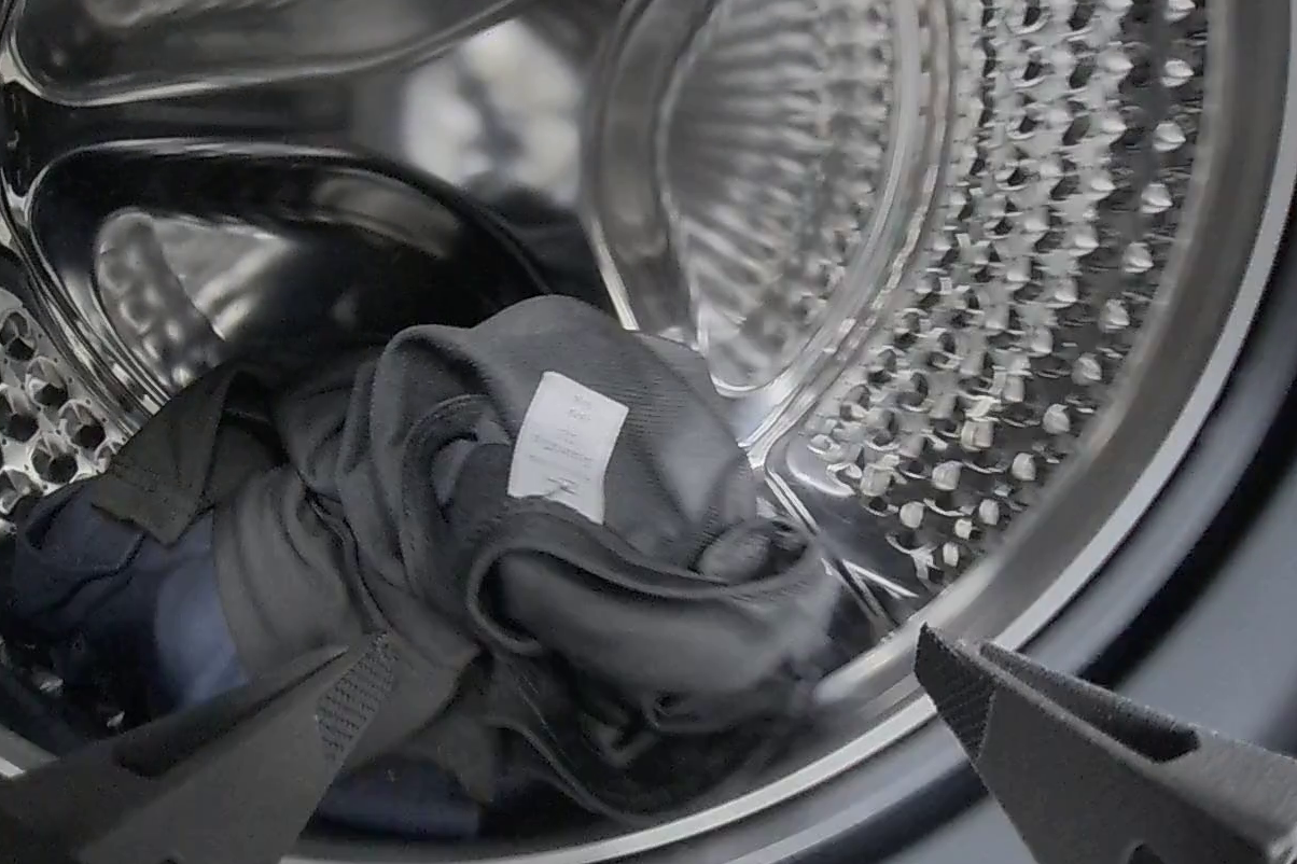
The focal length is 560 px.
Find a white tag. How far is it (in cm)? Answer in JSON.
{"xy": [568, 446], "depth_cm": 12.3}
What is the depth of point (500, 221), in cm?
24.0
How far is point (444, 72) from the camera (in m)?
0.21
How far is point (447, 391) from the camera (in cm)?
14.2
